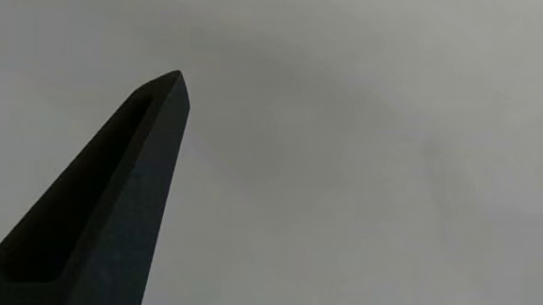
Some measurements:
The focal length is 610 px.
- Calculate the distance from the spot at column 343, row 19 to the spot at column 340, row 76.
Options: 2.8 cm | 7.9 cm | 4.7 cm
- 2.8 cm
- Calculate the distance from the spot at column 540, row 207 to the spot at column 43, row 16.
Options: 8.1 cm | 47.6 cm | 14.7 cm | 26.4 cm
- 26.4 cm
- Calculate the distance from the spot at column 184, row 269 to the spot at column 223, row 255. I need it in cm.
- 2.1 cm
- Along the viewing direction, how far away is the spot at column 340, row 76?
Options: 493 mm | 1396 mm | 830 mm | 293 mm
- 293 mm
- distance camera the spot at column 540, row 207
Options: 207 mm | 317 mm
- 317 mm
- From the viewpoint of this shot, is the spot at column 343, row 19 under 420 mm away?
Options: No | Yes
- Yes
